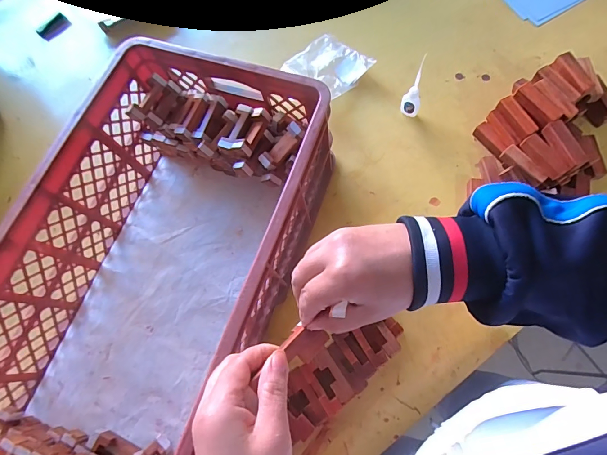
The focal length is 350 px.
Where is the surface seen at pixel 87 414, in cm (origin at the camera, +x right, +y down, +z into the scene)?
(-31.0, 27.0, 53.7)

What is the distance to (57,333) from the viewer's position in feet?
1.865

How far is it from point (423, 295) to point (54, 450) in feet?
1.750

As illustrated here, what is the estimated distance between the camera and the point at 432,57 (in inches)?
26.86

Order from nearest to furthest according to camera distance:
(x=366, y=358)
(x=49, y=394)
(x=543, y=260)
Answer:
(x=543, y=260)
(x=366, y=358)
(x=49, y=394)

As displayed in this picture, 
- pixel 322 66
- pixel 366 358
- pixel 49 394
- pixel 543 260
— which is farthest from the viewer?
pixel 322 66

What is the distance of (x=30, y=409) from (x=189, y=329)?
9.63 inches

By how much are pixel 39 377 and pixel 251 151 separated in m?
0.460

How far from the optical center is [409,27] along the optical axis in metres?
0.704

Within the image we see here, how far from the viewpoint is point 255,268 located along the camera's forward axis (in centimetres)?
40.4

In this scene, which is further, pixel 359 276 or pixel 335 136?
pixel 335 136

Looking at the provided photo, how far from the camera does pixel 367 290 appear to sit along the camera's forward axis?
0.706 feet

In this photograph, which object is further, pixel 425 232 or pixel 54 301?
pixel 54 301

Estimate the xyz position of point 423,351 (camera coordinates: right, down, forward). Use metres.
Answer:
(0.181, 0.186, 0.519)

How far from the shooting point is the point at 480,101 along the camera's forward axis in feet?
2.091

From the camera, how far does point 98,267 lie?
1.979 feet

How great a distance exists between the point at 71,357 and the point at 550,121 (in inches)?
32.10

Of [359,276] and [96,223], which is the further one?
[96,223]

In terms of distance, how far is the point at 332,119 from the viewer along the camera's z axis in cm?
66.0

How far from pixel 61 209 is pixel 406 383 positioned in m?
0.543

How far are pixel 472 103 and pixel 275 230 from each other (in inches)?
18.78

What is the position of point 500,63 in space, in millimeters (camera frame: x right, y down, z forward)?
(383, -317, 659)

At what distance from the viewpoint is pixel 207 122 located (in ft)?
1.822
